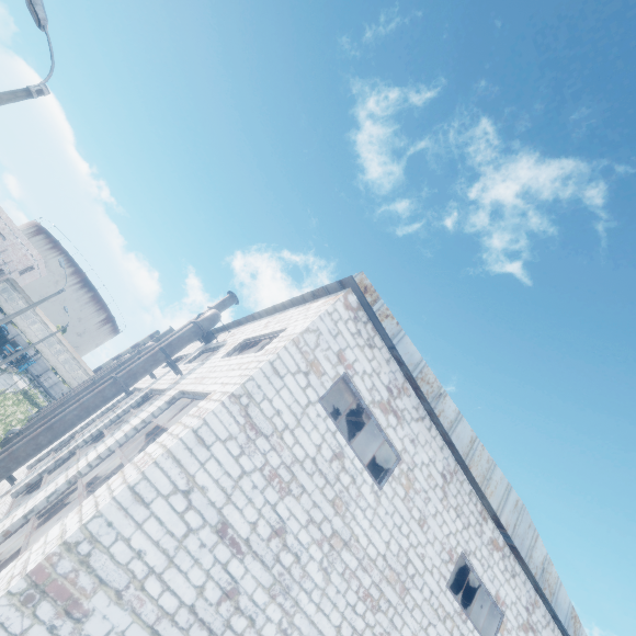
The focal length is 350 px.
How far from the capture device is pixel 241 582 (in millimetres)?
6374

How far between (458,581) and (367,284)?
50.9ft

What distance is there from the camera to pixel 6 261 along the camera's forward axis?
1729 inches

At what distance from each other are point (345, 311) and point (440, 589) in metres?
7.71

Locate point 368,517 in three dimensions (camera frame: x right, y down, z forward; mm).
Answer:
(1191, 4721, 8267)

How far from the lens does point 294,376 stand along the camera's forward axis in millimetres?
7698

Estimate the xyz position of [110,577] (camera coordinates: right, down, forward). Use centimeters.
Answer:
(-321, 402, 526)

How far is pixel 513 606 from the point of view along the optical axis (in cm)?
1090

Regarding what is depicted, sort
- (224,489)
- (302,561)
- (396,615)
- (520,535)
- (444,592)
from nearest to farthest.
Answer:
1. (224,489)
2. (302,561)
3. (396,615)
4. (444,592)
5. (520,535)

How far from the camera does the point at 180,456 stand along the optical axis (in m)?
6.11

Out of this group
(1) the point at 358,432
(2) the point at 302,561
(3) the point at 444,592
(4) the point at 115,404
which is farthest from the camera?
(4) the point at 115,404

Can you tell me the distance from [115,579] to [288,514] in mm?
3127

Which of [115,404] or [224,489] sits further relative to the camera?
[115,404]

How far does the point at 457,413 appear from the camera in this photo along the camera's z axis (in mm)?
10307

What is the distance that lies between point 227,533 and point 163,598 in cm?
130

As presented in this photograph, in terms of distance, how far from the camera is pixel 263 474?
6.94 m

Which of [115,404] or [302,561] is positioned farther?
[115,404]

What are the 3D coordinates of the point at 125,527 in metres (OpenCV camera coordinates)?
(-3.08, 3.37, 5.47)

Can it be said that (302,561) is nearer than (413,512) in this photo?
Yes

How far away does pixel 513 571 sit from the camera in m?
11.2

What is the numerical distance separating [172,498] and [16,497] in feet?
29.6

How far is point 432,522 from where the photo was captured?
9452mm

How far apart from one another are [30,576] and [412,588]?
8120 millimetres
